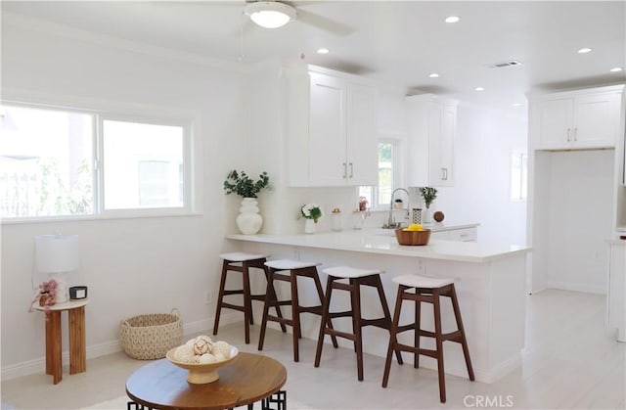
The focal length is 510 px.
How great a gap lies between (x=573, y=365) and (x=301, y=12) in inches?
129

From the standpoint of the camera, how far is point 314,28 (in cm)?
393

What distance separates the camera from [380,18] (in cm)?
371

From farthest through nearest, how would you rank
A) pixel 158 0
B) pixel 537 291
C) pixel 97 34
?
pixel 537 291 > pixel 97 34 > pixel 158 0

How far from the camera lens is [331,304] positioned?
439 centimetres

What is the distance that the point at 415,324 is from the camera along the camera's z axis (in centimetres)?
355

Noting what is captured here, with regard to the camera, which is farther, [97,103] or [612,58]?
[612,58]

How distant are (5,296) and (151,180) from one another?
4.84ft

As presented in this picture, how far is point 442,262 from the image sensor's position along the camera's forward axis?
12.1ft

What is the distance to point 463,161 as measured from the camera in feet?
24.0

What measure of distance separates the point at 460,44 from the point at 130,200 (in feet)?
10.3

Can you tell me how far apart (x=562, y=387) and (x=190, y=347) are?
2.53 metres

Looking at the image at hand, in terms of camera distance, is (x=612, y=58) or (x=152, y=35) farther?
(x=612, y=58)

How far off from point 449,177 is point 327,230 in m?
2.04

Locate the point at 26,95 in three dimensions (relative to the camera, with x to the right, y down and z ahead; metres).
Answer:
(-2.08, -0.80, 3.68)

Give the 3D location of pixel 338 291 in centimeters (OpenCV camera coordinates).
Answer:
(22, 74, 434)

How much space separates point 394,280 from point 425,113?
10.9 ft

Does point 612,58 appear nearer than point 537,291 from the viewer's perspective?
Yes

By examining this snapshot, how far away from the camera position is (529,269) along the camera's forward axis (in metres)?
6.47

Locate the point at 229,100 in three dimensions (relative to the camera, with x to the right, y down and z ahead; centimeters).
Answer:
(-82, -103, 500)

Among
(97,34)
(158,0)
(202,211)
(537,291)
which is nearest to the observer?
(158,0)

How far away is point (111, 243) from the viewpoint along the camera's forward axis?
4.18 metres

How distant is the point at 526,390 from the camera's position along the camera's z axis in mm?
3338
